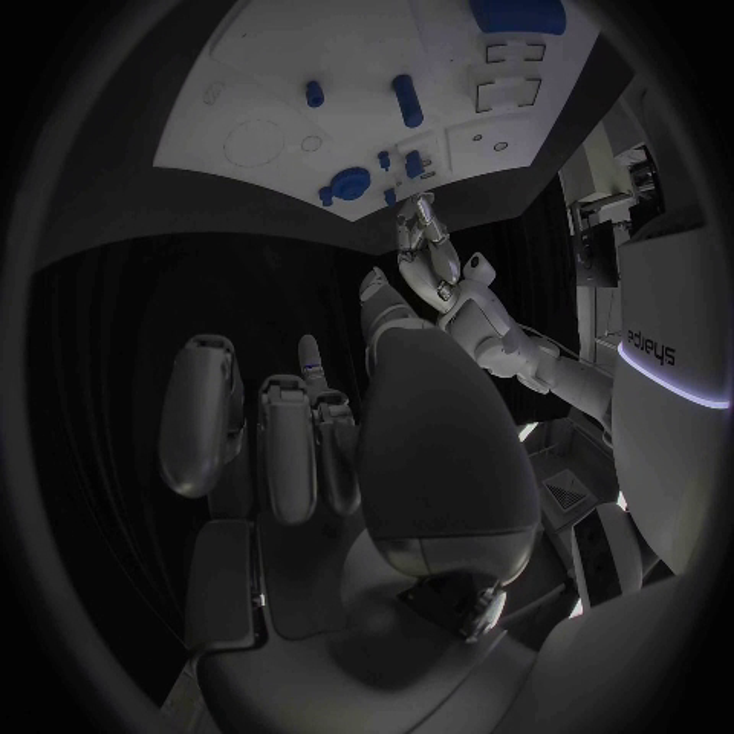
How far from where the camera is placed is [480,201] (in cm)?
40.9

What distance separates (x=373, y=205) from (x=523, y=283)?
1.332m

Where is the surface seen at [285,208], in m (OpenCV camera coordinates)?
(-0.130, -0.213, 0.293)

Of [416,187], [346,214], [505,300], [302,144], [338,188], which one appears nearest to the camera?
[302,144]

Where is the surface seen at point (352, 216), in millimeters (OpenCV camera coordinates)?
(-21, -259, 399)

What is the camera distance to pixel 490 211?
0.482 metres

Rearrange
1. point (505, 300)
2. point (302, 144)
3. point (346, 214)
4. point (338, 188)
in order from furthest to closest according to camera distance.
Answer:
point (505, 300), point (346, 214), point (338, 188), point (302, 144)

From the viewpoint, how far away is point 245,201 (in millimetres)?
229

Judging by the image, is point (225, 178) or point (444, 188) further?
point (444, 188)

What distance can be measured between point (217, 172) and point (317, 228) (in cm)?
28.6

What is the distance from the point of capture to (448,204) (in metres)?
0.419

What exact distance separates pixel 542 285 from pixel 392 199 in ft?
4.566

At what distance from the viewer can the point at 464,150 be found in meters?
0.208

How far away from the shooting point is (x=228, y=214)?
24.0cm

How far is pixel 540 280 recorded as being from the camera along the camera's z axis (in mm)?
1041

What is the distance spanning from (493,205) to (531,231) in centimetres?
104.4

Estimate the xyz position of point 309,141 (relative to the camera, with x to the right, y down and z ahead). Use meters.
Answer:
(-0.057, -0.196, 0.167)

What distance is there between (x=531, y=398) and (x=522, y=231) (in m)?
0.918

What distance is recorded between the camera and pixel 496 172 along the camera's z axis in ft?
0.883

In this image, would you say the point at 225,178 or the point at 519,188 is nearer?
the point at 225,178

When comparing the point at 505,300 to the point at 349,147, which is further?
the point at 505,300

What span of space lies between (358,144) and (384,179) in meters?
0.106

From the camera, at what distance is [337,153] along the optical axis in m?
0.200
